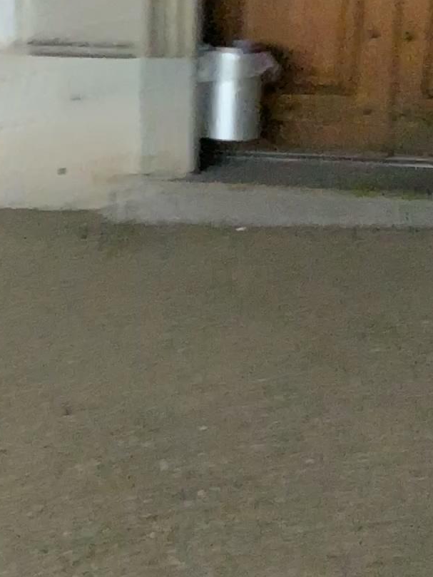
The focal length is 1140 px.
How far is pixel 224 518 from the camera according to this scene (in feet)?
9.48

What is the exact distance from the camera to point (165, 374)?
3.63 meters

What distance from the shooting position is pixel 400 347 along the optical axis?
3825mm

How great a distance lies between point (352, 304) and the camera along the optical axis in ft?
13.7

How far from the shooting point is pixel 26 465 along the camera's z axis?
3099 millimetres
